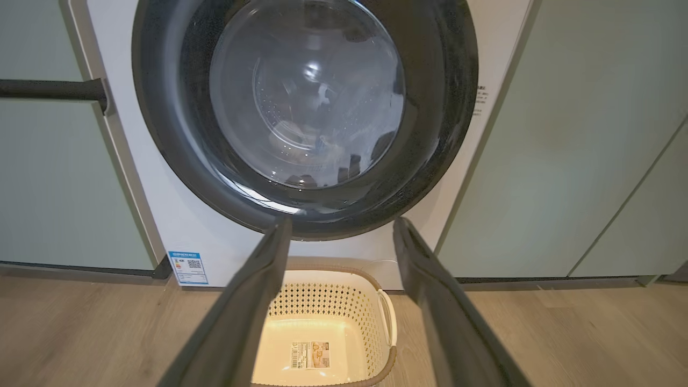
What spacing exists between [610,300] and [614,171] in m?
0.508

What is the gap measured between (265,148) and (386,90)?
231 mm

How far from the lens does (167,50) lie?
1.119ft

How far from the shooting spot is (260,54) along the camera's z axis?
0.391 metres

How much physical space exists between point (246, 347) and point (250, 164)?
450 millimetres

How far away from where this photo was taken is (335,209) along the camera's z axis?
0.488m

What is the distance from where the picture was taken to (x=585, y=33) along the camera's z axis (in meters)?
0.374

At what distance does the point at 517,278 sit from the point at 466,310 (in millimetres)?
805

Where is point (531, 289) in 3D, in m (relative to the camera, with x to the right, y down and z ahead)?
(0.563, 0.308, 0.771)

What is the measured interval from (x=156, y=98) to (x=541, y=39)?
1.848 feet

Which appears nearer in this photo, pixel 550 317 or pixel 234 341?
pixel 234 341

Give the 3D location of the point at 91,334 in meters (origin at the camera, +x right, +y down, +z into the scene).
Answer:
(-0.553, 0.324, 0.543)

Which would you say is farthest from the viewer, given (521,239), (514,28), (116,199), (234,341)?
(521,239)

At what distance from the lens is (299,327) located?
0.595 meters

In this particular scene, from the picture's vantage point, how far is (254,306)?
69 mm

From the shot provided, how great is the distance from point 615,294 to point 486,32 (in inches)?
37.32

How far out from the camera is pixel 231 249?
1.865 ft

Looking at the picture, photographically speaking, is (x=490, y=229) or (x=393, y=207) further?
(x=490, y=229)

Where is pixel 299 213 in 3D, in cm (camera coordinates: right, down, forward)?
(-8.2, 5.0, 48.9)

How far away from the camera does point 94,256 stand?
559 mm

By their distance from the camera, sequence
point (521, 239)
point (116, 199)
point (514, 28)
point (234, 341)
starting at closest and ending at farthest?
point (234, 341) < point (514, 28) < point (116, 199) < point (521, 239)

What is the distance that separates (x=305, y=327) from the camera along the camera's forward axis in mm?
596

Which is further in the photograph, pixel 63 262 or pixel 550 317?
pixel 550 317
